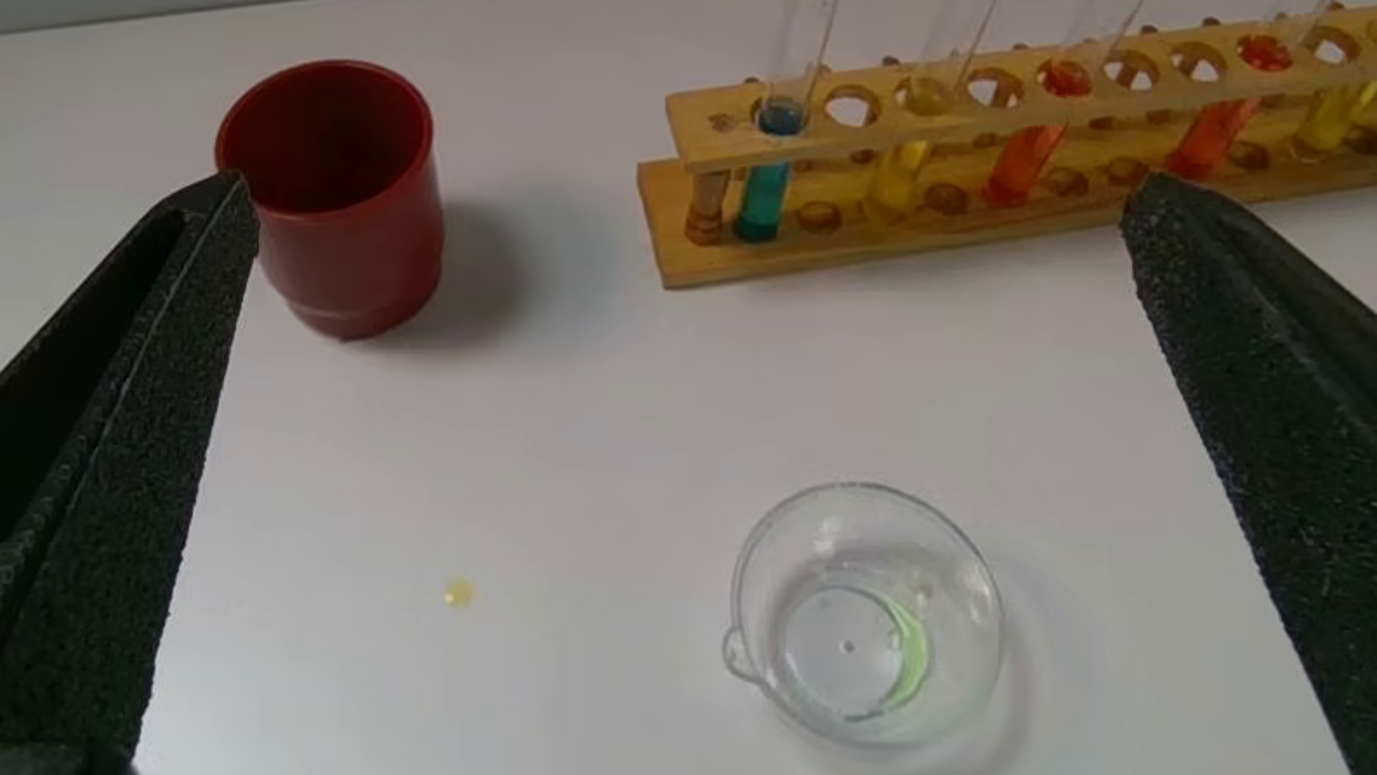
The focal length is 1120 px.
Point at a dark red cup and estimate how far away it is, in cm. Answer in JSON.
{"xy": [327, 131], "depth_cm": 44.9}
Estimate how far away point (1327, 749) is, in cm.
37.4
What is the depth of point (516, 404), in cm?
45.0
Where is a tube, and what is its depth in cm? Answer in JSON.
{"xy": [784, 87], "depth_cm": 43.5}
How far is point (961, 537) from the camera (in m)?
0.415
